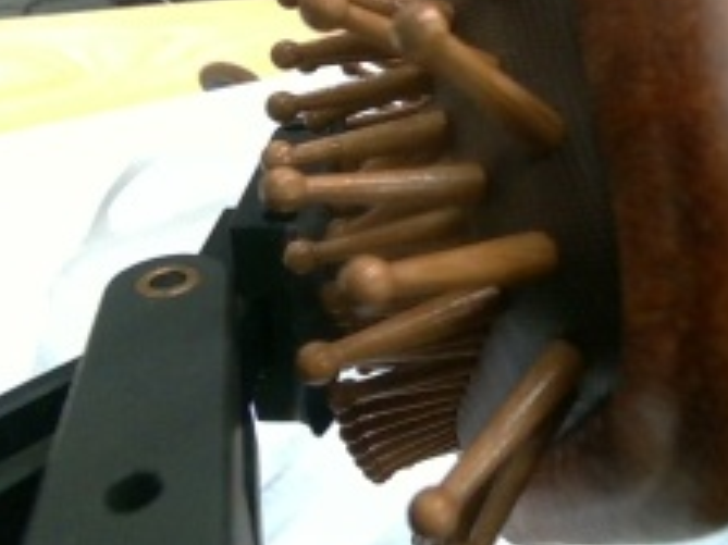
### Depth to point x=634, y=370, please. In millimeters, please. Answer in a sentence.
The camera sees point x=634, y=370 at a depth of 61 millimeters.

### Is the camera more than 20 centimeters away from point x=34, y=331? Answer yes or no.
yes

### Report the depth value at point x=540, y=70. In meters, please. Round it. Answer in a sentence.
Point x=540, y=70 has a depth from the camera of 0.07 meters.

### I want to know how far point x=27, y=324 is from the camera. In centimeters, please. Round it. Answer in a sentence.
From where the picture was taken, point x=27, y=324 is about 31 centimeters away.

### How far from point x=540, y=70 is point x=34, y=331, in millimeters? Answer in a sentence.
Point x=540, y=70 lies at a distance from point x=34, y=331 of about 289 millimeters.

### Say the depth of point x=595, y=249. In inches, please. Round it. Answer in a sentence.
The estimated depth of point x=595, y=249 from the camera is 3 inches.

